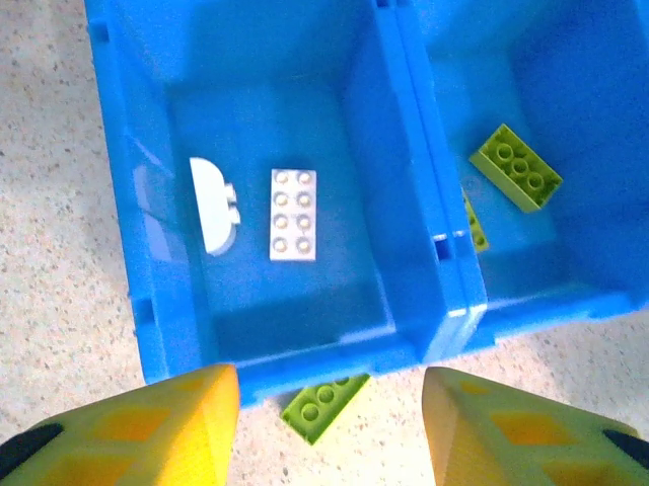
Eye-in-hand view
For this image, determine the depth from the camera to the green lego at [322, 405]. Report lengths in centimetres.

27.6 centimetres

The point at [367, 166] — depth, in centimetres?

27.5 centimetres

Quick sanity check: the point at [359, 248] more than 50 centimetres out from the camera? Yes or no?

No

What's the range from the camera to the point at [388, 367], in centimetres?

23.9 centimetres

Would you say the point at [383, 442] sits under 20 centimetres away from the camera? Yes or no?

No

